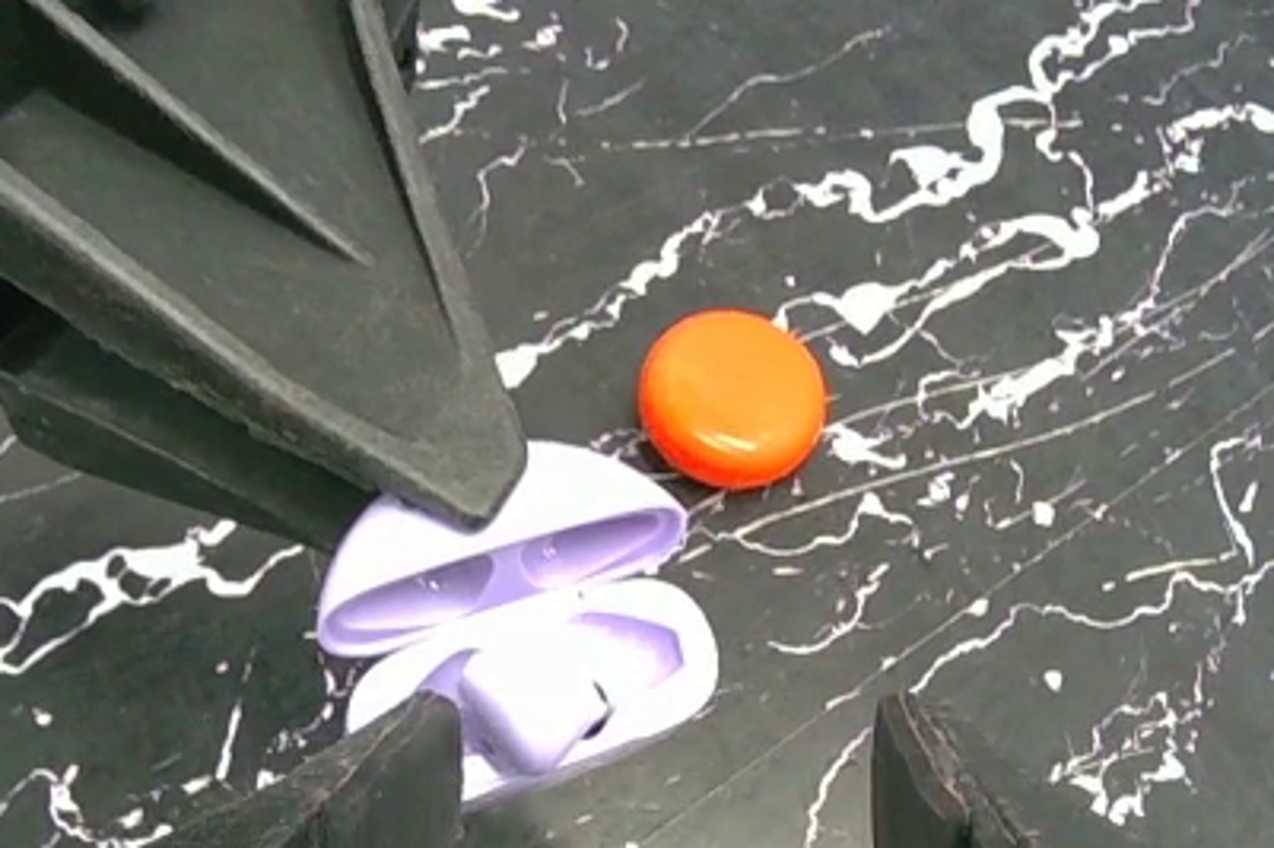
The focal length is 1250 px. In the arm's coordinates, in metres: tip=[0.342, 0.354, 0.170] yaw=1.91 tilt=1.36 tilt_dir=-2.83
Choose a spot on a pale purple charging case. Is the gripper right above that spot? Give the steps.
Pale purple charging case: pixel (528, 624)
Going straight down, the gripper lands at: (655, 749)
Gap right in the image ≈ -0.017 m
Gap up in the image ≈ 0.012 m
Image right, in the arm's axes = (cos(yaw), sin(yaw)) = (cos(1.91), sin(1.91)) = (-0.333, 0.943)
Image up, in the arm's axes = (-sin(yaw), cos(yaw)) = (-0.943, -0.333)
Move = gap right × image right + gap up × image up = -0.017 × (-0.333, 0.943) + 0.012 × (-0.943, -0.333) = (-0.006, -0.020) m
Target = tip + move = (0.342, 0.354) + (-0.006, -0.020) = (0.336, 0.334) m
Distance to move = √((-0.006)² + (-0.020)²) = 0.021 m
Lined up (within 0.02 m)? 0.021 ≥ 0.02, so no
